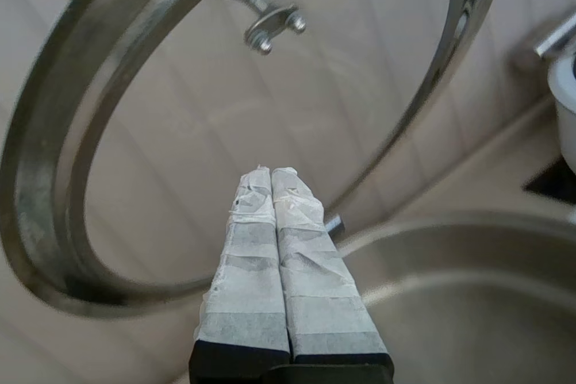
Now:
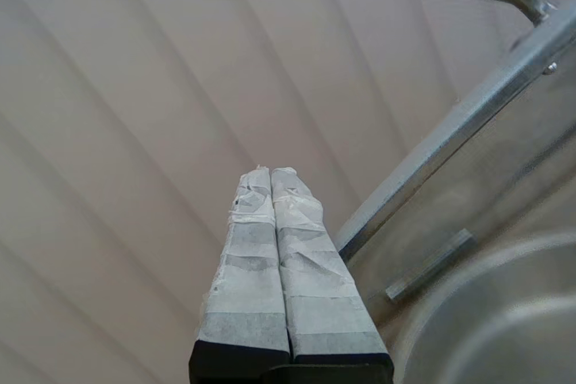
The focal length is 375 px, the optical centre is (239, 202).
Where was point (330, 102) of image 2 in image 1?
[219, 92]
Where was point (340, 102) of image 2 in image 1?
[229, 93]
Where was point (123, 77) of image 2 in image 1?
[3, 52]
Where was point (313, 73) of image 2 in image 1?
[201, 63]
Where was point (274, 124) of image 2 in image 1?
[163, 109]
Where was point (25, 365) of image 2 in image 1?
out of view
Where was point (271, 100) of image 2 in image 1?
[159, 86]
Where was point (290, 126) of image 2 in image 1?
[179, 113]
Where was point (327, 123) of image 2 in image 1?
[217, 112]
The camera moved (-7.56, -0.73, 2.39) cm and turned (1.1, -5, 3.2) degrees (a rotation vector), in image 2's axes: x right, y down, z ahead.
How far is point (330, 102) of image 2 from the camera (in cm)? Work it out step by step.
Same point in image 1: (219, 92)
Lens distortion: small
With the camera's turn undone = (219, 92) rotated by (-1.1, 5, -3.2) degrees = (246, 100)
Shift in x = 246 - 330 = -84 px
Pixels from centre = 246 - 239 = 7 px
Depth = (focal length · move right - pixels from centre · move ahead) / shift = (375 · (-7.56) - 7 · 2.39) / (-84) = (-2835 - 16.73) / (-84) = -2851.73 / (-84) = 33.9 cm
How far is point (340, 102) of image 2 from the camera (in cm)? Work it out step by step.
Same point in image 1: (229, 93)
Lens distortion: small
With the camera's turn undone = (229, 93) rotated by (-1.1, 5, -3.2) degrees = (256, 100)
Shift in x = 256 - 340 = -84 px
Pixels from centre = 256 - 239 = 17 px
Depth = (focal length · move right - pixels from centre · move ahead) / shift = (375 · (-7.56) - 17 · 2.39) / (-84) = (-2835 - 40.63) / (-84) = -2875.63 / (-84) = 34.2 cm
